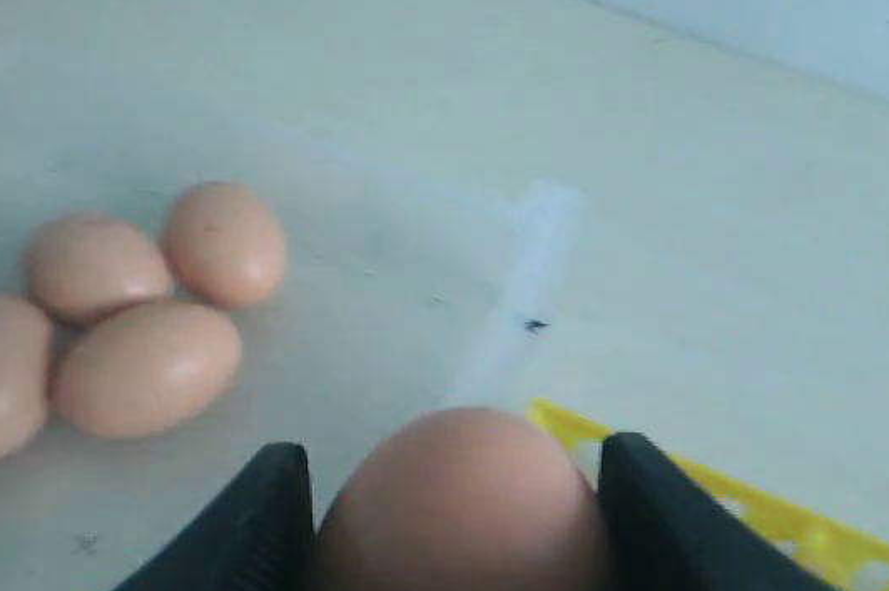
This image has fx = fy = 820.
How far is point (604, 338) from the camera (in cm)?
33.4
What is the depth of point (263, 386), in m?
0.308
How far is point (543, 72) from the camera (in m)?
0.438
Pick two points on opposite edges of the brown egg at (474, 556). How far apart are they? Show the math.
True size ~ 3.7 cm
Opposite edges: (311, 556), (609, 556)
Size in pixels = 609 - 311 = 298 px
